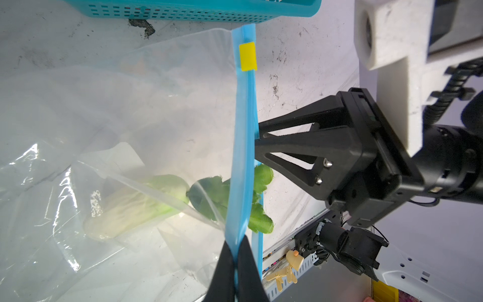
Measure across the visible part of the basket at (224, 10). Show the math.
True size ≈ 30.6 cm
Edges: (80, 11), (317, 11)
Apparent size = 317 − 80 = 237 px
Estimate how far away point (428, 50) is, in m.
0.079
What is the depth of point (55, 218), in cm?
20.9
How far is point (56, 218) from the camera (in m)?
0.209
